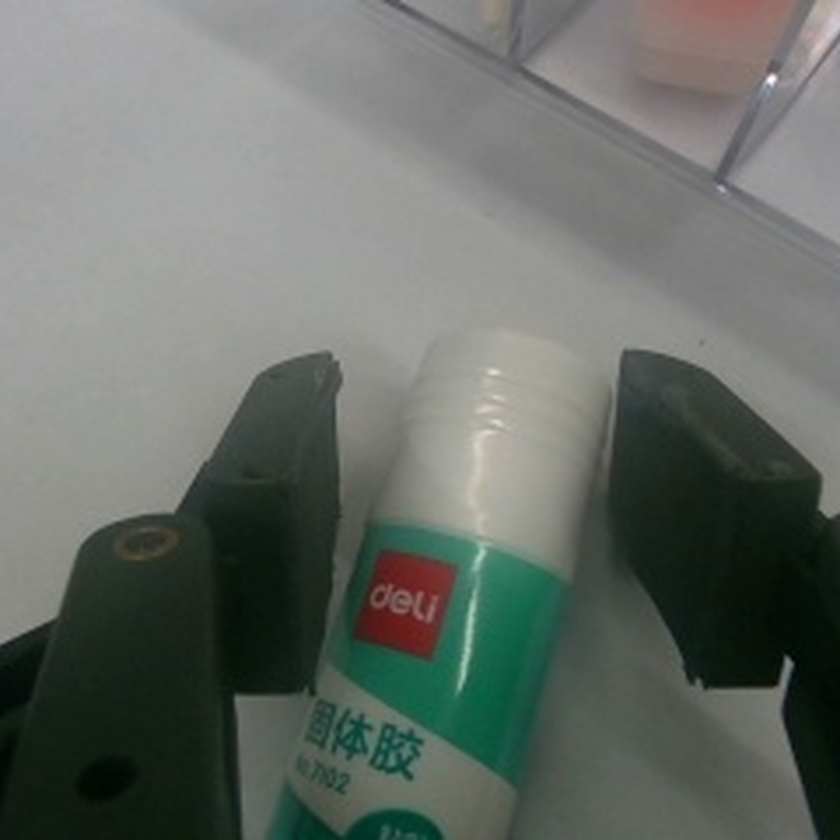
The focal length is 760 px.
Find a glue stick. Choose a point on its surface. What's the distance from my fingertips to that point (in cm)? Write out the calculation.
Where the fingertips would meet: at (482, 463), depth ≈ 11.2 cm
Glue stick: at (470, 565), depth ≈ 8.1 cm
Forward = object depth - fingertip depth = 8.1 - 11.2 = -3.1 cm
Right of the fingertips ≈ -0.4 cm
Down from the fingertips ≈ 0.9 cm
Distance = √(forward² + right² + down²) = √((-3.1)² + (-0.4)² + 0.9²) = 3.3 cm
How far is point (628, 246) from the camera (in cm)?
12.3
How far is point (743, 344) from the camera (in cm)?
11.7
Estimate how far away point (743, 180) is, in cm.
12.6
